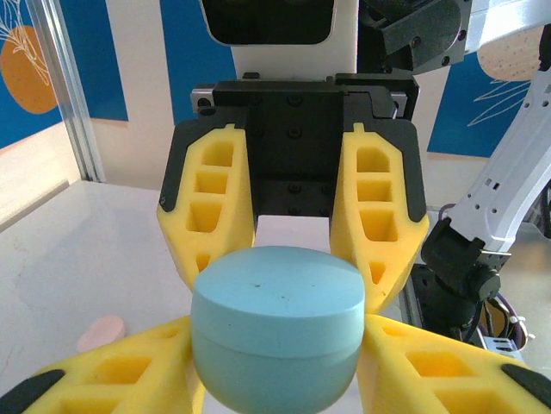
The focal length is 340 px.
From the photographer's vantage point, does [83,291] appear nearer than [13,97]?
Yes

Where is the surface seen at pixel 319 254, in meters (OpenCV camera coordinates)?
(0.012, 0.014, 0.096)

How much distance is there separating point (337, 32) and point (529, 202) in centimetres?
35.2

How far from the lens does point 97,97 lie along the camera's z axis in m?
0.754

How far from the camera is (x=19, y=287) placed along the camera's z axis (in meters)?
0.502

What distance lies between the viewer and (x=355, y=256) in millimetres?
97

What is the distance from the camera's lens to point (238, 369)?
6.7 centimetres

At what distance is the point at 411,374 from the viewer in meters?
0.061

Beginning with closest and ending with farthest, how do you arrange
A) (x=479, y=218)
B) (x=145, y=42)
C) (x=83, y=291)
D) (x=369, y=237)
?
(x=369, y=237), (x=479, y=218), (x=83, y=291), (x=145, y=42)

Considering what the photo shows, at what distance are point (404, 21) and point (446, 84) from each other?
509 millimetres

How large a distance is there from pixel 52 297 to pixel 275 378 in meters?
0.543

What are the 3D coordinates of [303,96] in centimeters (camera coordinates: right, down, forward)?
(1.0, -4.2, 13.0)

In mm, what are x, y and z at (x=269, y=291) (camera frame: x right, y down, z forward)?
(-2, 19, 74)

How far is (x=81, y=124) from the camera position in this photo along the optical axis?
30.47 inches

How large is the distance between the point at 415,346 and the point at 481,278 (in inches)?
14.82

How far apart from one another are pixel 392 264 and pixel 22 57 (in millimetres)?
810

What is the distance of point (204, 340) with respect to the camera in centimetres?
7.1

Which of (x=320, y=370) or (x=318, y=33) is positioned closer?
(x=320, y=370)

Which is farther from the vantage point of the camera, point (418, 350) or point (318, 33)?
point (318, 33)

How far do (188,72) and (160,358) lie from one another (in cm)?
70.7

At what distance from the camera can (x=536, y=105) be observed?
0.338m

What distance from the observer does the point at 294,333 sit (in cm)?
6.4

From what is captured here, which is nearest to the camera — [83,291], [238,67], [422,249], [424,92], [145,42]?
[238,67]
